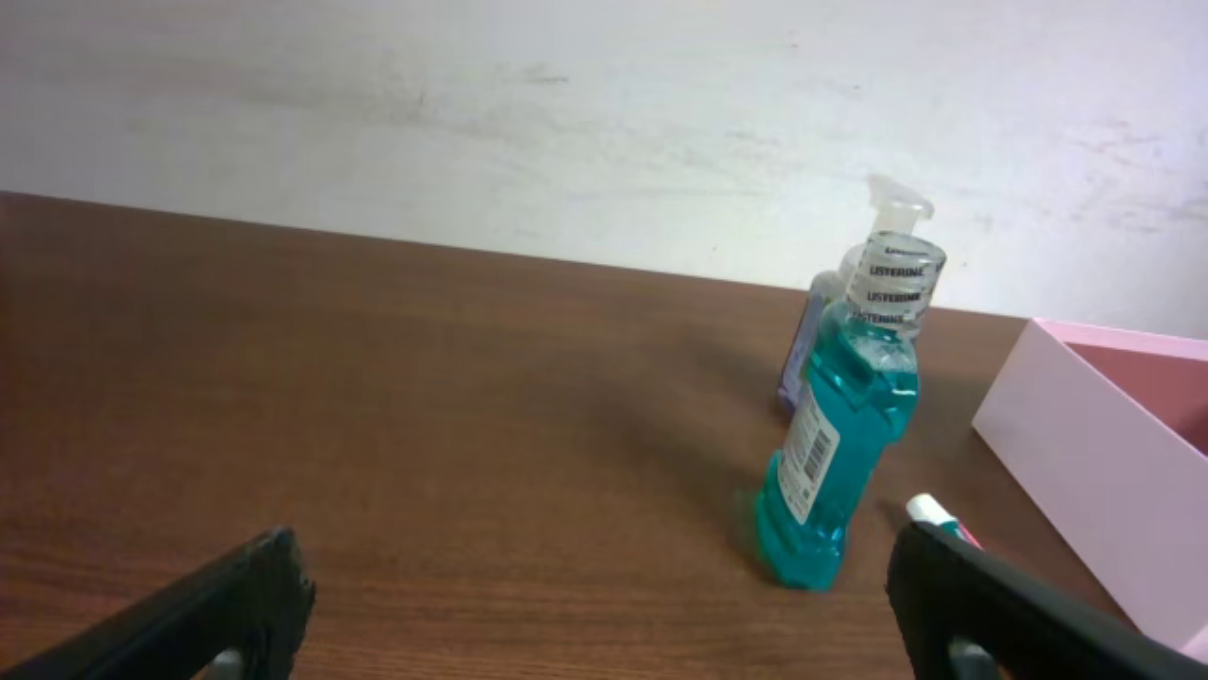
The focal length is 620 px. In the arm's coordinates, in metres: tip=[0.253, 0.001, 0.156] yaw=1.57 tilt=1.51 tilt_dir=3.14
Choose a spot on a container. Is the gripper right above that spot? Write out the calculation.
Container: at (1093, 471)
Going straight down, the gripper lands: below the picture
Gap right in the picture ≈ 0.306 m
Gap up in the picture ≈ 0.206 m
Picture right, in the arm's axes = (cos(yaw), sin(yaw)) = (cos(1.57), sin(1.57)) = (0.001, 1.000)
Picture up, in the arm's axes = (-sin(yaw), cos(yaw)) = (-1.000, 0.001)
Move = gap right × picture right + gap up × picture up = 0.306 × (0.001, 1.000) + 0.206 × (-1.000, 0.001) = (-0.206, 0.306) m
New position = tip + move = (0.253, 0.001) + (-0.206, 0.306) = (0.047, 0.307) m
Distance to move = √((-0.206)² + 0.306²) = 0.369 m
Lined up (within 0.02 m)? 0.369 ≥ 0.02, so no
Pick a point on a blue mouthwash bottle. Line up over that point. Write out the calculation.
Blue mouthwash bottle: at (842, 444)
Going straight down, the gripper lands: below the picture
Gap right in the picture ≈ 0.118 m
Gap up in the picture ≈ 0.147 m
Picture right, in the arm's axes = (cos(yaw), sin(yaw)) = (cos(1.57), sin(1.57)) = (0.001, 1.000)
Picture up, in the arm's axes = (-sin(yaw), cos(yaw)) = (-1.000, 0.001)
Move = gap right × picture right + gap up × picture up = 0.118 × (0.001, 1.000) + 0.147 × (-1.000, 0.001) = (-0.147, 0.118) m
New position = tip + move = (0.253, 0.001) + (-0.147, 0.118) = (0.106, 0.119) m
Distance to move = √((-0.147)² + 0.118²) = 0.189 m
Lined up before the move (within 0.02 m)? 0.189 ≥ 0.02, so no
